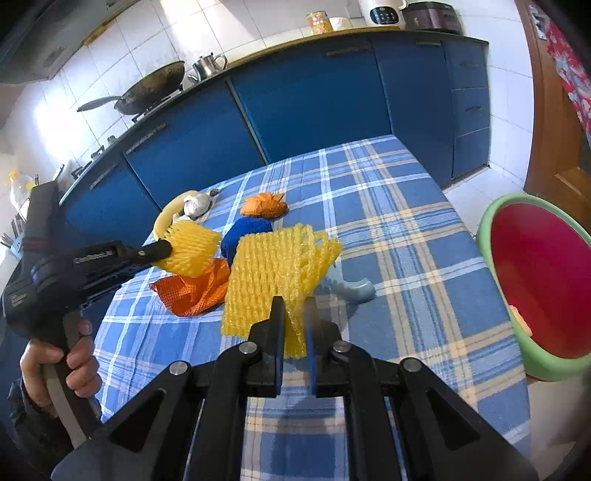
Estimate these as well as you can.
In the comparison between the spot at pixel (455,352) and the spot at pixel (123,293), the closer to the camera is the spot at pixel (455,352).
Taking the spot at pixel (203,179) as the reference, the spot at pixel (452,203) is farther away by 25.7 cm.
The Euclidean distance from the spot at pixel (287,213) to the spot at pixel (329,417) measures 24.3 cm.
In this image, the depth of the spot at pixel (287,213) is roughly 30.1 cm.
